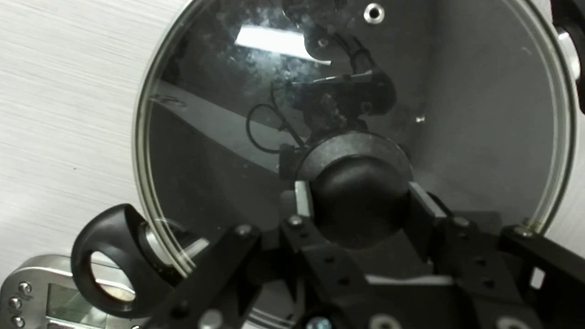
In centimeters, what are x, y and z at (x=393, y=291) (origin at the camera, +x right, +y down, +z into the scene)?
(2.7, 3.5, 9.3)

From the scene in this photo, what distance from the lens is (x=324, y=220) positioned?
0.504 feet

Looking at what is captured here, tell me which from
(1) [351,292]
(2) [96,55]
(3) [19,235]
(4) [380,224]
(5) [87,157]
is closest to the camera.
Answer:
(1) [351,292]

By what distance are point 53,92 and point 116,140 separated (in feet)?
0.216

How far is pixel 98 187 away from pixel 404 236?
0.944 feet

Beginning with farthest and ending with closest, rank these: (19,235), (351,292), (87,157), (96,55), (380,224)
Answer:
(19,235) > (87,157) > (96,55) > (380,224) > (351,292)

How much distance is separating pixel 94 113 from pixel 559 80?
34.1 cm

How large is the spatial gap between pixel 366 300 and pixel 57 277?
37.3 cm

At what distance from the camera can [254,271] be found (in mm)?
113

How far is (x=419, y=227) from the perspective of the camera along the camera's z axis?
0.146 metres

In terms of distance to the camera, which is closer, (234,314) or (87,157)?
(234,314)

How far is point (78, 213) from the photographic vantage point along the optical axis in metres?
0.335

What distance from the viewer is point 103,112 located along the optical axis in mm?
300

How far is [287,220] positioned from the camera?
0.419ft

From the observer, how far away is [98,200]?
1.080ft

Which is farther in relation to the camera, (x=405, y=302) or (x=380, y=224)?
(x=380, y=224)

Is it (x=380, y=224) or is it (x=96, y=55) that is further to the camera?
(x=96, y=55)

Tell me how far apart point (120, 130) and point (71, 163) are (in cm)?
6.2

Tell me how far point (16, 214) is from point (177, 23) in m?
0.296

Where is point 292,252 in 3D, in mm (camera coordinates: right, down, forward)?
(-1, 29, 111)

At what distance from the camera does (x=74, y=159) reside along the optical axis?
31.6 cm

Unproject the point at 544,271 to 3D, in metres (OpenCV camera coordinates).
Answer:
(0.079, 0.033, 0.106)

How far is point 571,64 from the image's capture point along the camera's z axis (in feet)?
0.570
